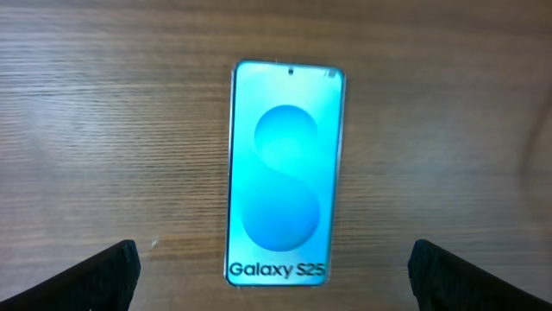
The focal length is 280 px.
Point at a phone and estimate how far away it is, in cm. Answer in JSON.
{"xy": [286, 113], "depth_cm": 17.7}
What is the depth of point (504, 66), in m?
0.201
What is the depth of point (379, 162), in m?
0.197
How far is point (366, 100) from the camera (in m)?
0.191
